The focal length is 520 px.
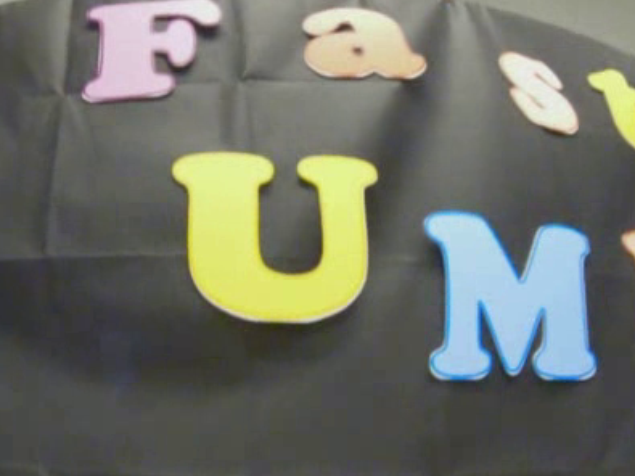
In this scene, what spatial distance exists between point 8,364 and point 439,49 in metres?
1.198

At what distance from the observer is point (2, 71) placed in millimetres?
1035

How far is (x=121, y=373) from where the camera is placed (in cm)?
79.1

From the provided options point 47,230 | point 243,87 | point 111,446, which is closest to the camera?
point 111,446

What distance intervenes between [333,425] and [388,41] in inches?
36.43

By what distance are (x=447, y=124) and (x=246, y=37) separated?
46.8cm

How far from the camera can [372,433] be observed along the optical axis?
0.811m

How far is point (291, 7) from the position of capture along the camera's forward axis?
1.143 m

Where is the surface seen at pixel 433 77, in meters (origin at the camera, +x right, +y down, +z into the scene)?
(0.280, -0.403, 1.074)

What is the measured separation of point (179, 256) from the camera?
0.879 meters

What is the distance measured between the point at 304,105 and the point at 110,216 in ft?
1.514

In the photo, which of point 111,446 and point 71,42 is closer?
point 111,446

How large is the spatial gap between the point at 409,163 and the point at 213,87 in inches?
16.54

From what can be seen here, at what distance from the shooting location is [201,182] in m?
0.932

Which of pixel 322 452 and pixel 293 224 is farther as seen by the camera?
pixel 293 224

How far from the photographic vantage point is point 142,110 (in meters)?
1.001

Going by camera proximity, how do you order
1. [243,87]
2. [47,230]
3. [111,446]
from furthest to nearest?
[243,87] → [47,230] → [111,446]

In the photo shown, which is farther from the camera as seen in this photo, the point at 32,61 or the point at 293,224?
the point at 32,61

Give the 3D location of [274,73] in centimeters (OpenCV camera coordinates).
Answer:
(-6.0, -39.8, 105.2)

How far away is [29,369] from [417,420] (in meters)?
0.699

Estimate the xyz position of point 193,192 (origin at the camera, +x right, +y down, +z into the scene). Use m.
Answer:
(-0.219, -0.097, 0.923)

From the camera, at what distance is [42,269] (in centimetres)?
84.8

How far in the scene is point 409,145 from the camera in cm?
100.3
